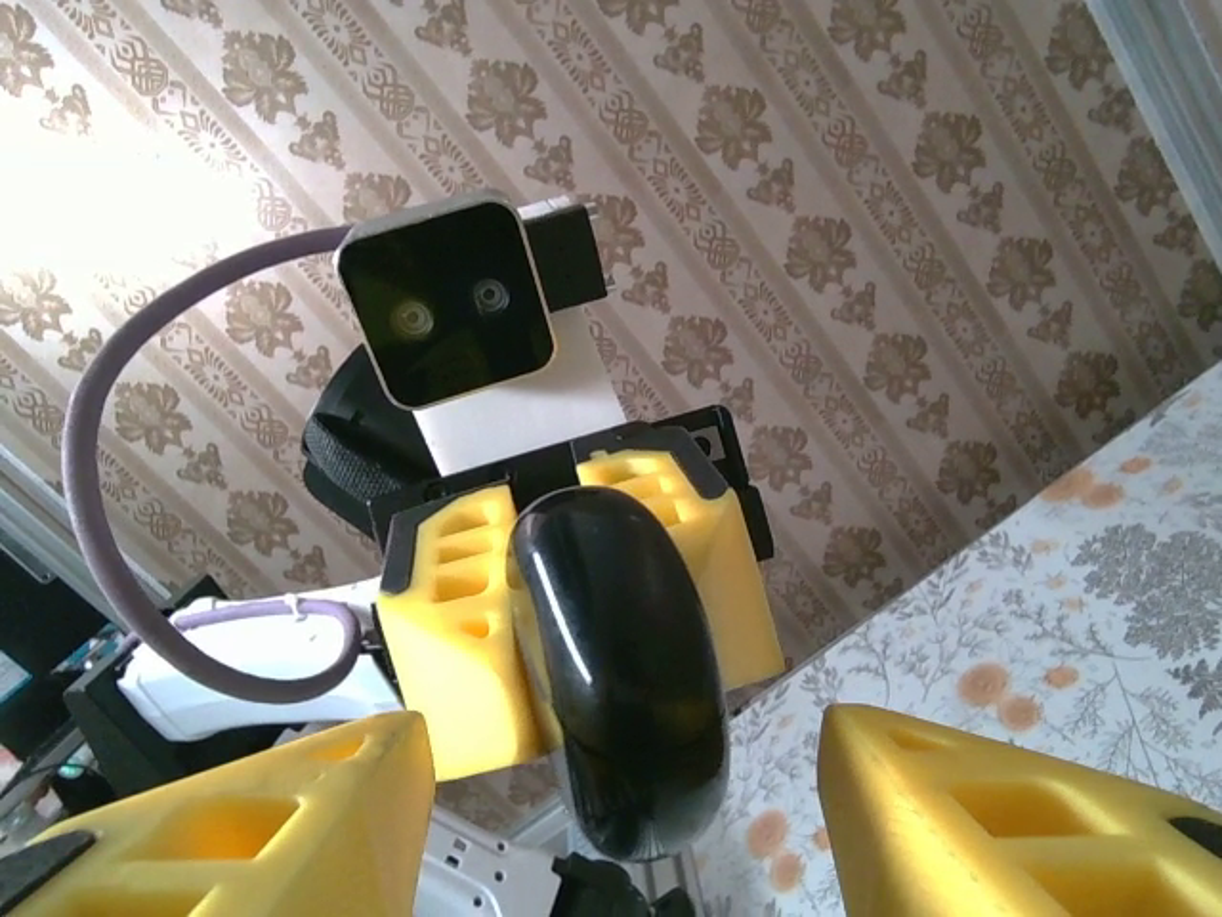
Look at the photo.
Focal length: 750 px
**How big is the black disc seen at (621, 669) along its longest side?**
4.8 centimetres

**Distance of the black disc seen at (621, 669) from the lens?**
8.7 centimetres

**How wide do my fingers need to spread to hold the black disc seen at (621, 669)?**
2.2 centimetres

